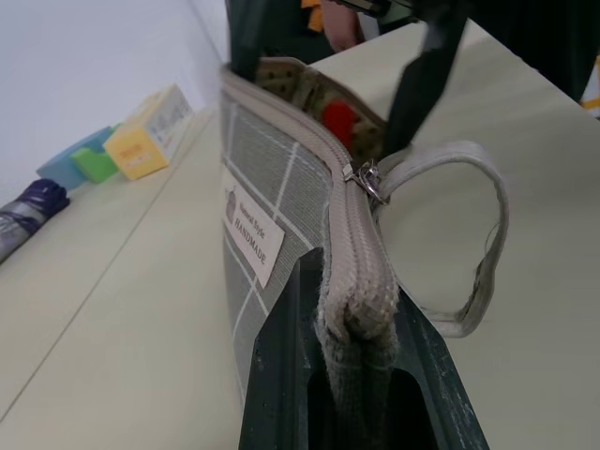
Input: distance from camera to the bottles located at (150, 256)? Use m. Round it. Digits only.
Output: No bottles visible
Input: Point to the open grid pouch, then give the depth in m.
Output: (271, 197), 0.13 meters
